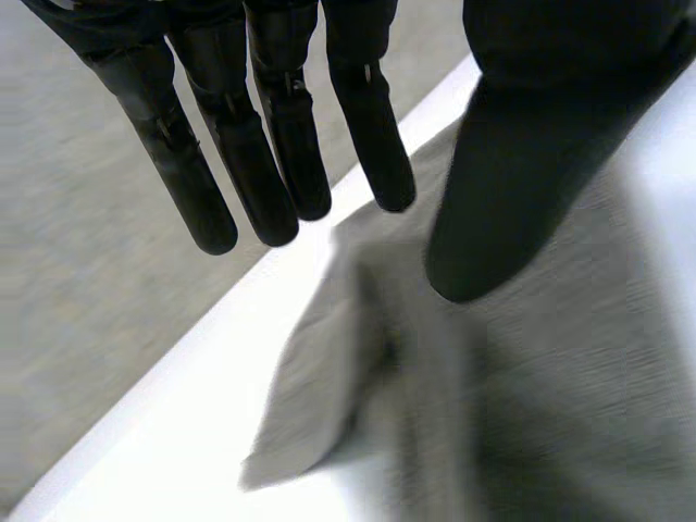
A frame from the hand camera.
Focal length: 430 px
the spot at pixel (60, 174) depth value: 59.3 centimeters
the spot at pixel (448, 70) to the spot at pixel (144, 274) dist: 70.5 centimeters
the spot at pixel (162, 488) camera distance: 39.3 centimeters
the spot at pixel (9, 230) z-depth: 57.1 centimeters
